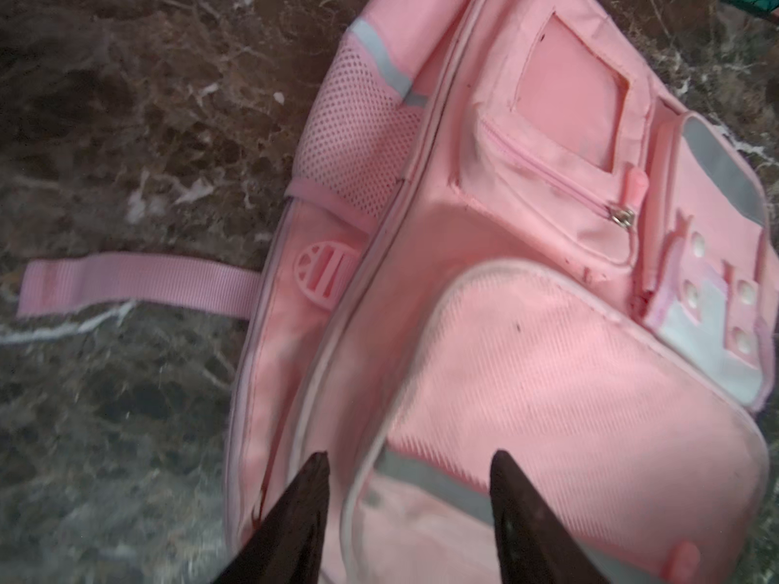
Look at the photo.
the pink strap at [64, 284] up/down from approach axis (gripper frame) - Up 13 mm
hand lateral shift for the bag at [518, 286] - Right 49 mm
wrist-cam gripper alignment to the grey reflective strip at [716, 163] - Right 210 mm / up 57 mm
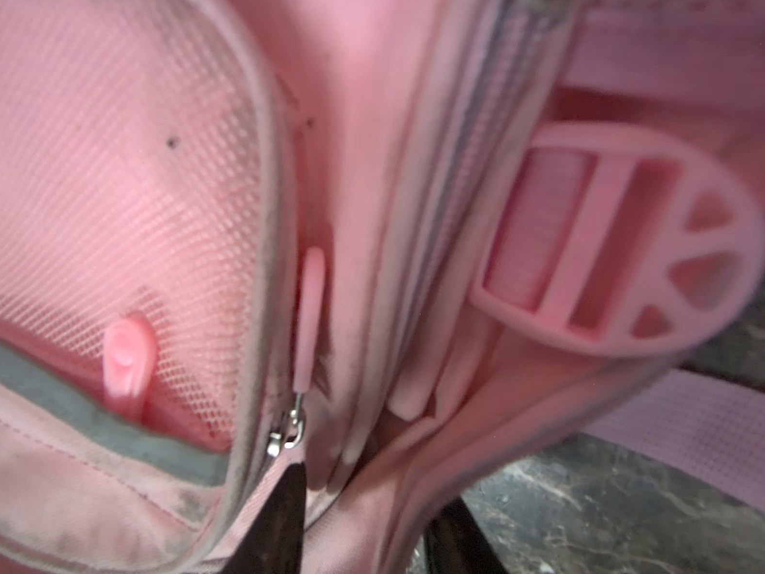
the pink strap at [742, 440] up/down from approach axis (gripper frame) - Up 22 mm
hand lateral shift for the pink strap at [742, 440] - Right 95 mm
